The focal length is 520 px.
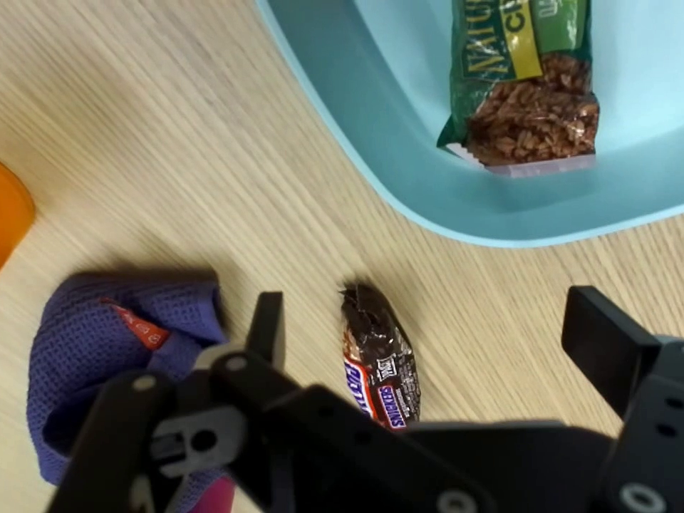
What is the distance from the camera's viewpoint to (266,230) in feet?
0.853

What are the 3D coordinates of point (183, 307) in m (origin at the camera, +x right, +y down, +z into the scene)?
(-0.083, 0.027, 0.269)

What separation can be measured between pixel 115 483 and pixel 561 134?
16.4 centimetres

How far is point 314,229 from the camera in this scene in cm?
25.6

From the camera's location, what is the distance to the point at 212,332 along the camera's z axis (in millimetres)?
283

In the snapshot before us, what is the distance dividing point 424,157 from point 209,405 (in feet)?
0.460

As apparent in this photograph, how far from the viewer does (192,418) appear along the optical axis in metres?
0.100

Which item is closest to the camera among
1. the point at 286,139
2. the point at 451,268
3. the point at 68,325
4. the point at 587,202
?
the point at 587,202

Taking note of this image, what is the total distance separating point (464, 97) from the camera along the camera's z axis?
16.8 cm

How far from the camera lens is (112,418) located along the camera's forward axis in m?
0.093

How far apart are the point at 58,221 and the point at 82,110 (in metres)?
0.077

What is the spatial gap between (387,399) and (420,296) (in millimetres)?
71

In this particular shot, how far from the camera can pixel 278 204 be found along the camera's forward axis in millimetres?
248

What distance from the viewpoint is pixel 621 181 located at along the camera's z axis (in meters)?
0.200

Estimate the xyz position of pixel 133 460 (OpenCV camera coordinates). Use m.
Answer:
(-0.034, 0.033, 0.084)

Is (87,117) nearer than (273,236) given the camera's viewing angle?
Yes

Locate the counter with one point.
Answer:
(186, 142)

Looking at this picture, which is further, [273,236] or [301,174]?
[273,236]
